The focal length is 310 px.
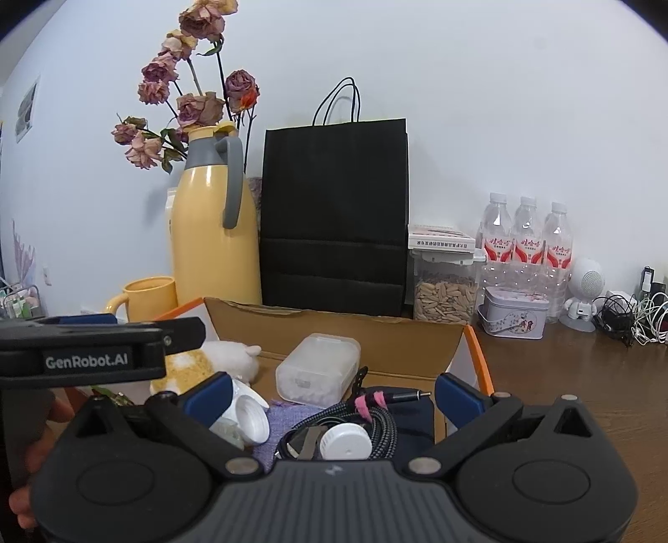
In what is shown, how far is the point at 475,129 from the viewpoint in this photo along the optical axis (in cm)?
47.0

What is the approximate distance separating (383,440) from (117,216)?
0.99 m

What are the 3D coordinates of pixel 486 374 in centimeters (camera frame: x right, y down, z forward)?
(11.2, 5.4, 20.5)

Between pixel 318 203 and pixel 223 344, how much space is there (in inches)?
11.62

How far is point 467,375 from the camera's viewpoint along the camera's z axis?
244 mm

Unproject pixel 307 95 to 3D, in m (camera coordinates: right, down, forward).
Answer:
(-0.055, -0.421, 0.533)

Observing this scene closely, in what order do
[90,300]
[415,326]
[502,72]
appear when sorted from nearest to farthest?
[415,326] → [502,72] → [90,300]

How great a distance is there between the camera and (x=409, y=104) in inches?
19.31

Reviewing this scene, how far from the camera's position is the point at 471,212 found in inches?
20.59

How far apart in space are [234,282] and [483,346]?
0.37 metres

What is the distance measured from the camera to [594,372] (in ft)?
1.02

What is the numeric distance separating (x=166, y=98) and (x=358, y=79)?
38.5 cm

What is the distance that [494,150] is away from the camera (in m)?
0.47

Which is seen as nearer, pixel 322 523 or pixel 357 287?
pixel 322 523

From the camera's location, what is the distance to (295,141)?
1.563 ft

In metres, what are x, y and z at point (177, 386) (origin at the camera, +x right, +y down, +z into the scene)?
(-0.127, 0.069, 0.223)

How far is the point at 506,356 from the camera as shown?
0.38m

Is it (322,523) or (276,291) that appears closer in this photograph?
(322,523)

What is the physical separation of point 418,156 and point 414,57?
0.22m

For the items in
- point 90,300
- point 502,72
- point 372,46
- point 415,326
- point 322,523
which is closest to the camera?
point 322,523

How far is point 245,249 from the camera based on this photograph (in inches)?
16.87

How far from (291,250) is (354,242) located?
11.1cm

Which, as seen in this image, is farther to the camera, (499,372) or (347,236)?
(347,236)
